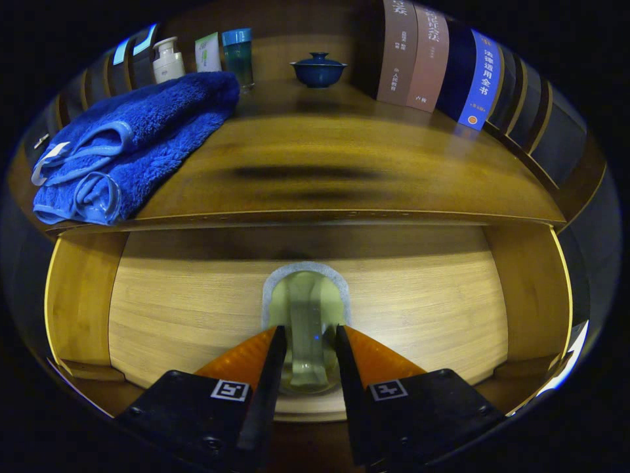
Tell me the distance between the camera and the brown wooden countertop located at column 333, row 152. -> 121 mm
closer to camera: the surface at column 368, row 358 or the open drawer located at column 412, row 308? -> the surface at column 368, row 358
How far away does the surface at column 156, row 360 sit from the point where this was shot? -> 129 mm
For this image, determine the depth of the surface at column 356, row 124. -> 146 mm
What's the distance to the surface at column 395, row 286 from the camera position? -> 184 mm
